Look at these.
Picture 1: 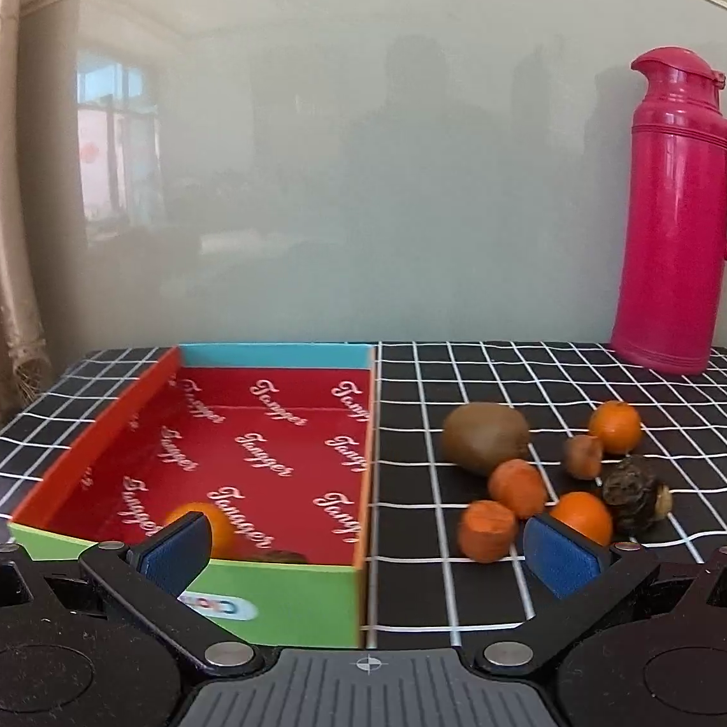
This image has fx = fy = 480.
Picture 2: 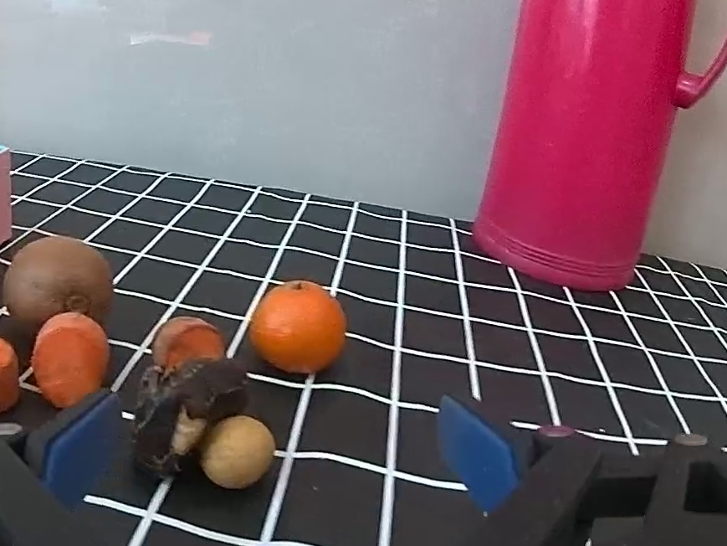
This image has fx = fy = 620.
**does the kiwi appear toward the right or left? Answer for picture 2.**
left

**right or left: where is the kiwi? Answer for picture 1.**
right

